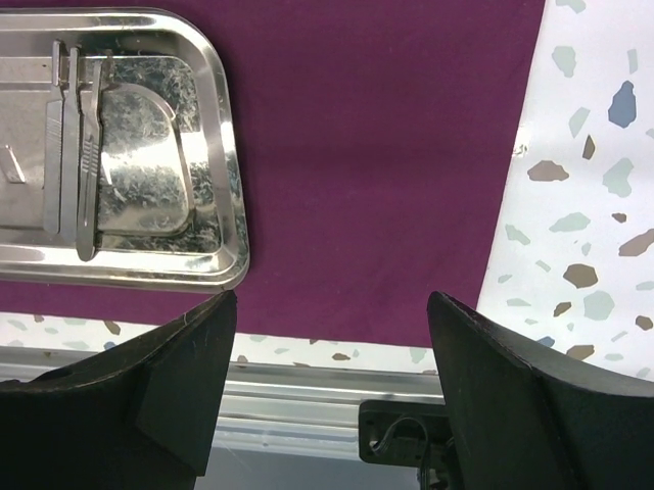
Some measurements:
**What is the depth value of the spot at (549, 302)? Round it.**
25 cm

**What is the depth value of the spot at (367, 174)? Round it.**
22 cm

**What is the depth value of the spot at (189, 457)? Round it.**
10 cm

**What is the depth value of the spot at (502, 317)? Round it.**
26 cm

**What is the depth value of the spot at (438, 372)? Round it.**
13 cm

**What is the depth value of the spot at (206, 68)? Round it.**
20 cm

